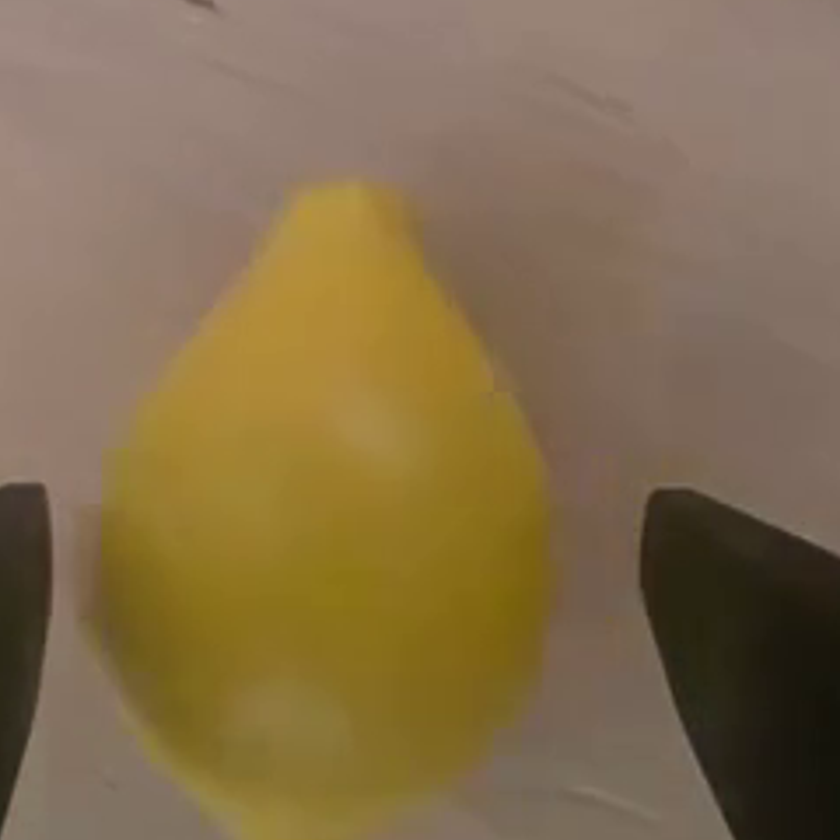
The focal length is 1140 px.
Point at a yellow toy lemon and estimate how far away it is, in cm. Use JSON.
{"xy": [320, 614], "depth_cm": 9.0}
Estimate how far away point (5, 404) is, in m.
0.14
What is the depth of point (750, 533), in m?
0.10
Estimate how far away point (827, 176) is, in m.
0.12
